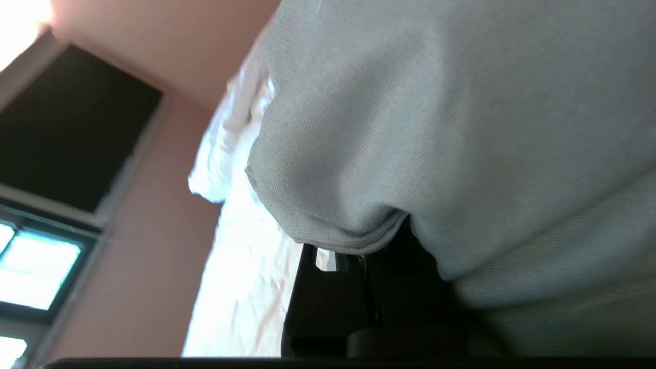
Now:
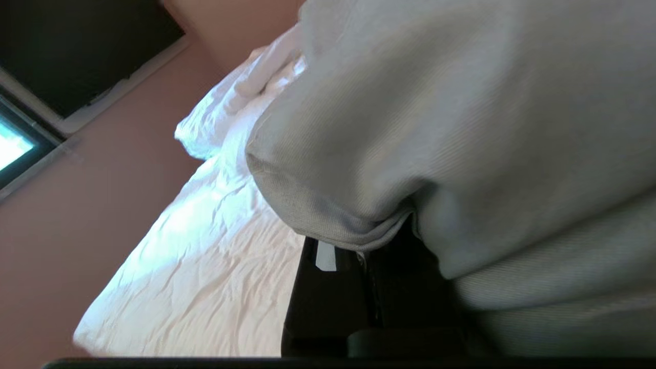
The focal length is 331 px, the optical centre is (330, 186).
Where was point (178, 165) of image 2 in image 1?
[206, 213]
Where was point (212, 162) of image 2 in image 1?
[231, 200]
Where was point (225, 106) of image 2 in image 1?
[221, 146]
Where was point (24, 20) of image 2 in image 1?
[29, 144]
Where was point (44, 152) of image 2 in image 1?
[90, 249]
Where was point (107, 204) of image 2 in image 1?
[160, 273]
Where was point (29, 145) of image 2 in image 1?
[76, 248]
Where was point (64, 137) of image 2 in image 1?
[101, 229]
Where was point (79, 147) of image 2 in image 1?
[116, 233]
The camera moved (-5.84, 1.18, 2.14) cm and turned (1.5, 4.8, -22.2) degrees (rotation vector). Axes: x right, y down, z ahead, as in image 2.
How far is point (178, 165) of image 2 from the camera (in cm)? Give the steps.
Same point in image 1: (206, 213)
Lens distortion: small
Corrected for the turn = (206, 213) rotated by (-1.5, -4.8, 22.2) degrees = (171, 167)
Parallax in x = 171 - 178 = -7 px, too small to triangulate
Depth ≈ 254.7 cm
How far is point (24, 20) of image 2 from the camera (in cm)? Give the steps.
Same point in image 1: (29, 144)
Lens distortion: small
Corrected for the turn = (29, 144) rotated by (-1.5, -4.8, 22.2) degrees = (18, 25)
Parallax in x = 18 - 24 = -6 px, too small to triangulate
Depth ≈ 187.3 cm
